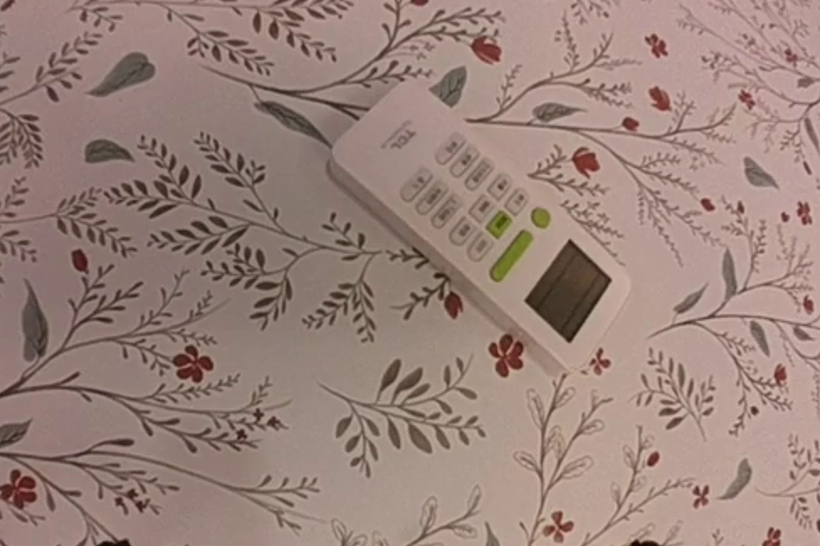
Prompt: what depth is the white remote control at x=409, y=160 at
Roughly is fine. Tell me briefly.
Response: 0.23 meters.

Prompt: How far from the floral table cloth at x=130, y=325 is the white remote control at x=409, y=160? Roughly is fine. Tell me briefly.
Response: Best guess: 0.13 meters.

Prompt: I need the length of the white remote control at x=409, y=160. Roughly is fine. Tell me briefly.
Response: Maybe 0.14 meters.

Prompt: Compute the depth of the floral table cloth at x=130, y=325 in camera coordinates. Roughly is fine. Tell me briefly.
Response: The floral table cloth at x=130, y=325 sits about 0.21 meters away.

